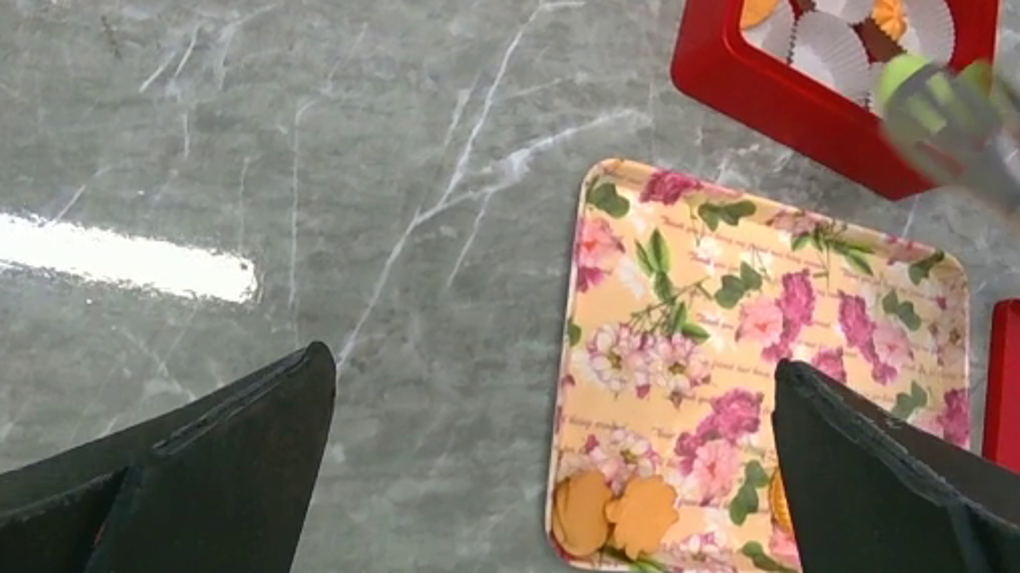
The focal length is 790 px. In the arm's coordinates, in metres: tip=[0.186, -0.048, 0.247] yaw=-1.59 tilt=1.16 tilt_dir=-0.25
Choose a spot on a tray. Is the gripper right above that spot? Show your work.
Tray: at (703, 282)
Going straight down, the gripper lands at: (332, 416)
Error right in the picture ≈ 0.198 m
Error up in the picture ≈ 0.083 m
Picture right, in the arm's axes = (cos(yaw), sin(yaw)) = (cos(-1.59), sin(-1.59)) = (-0.019, -1.000)
Picture up, in the arm's axes = (-sin(yaw), cos(yaw)) = (1.000, -0.019)
Move = error right × picture right + error up × picture up = 0.198 × (-0.019, -1.000) + 0.083 × (1.000, -0.019) = (0.079, -0.200) m
Goal = tip + move = (0.186, -0.048) + (0.079, -0.200) = (0.265, -0.248) m
Length of the move = √(0.079² + (-0.200)²) = 0.215 m
Lined up (within 0.02 m)? 0.215 ≥ 0.02, so no
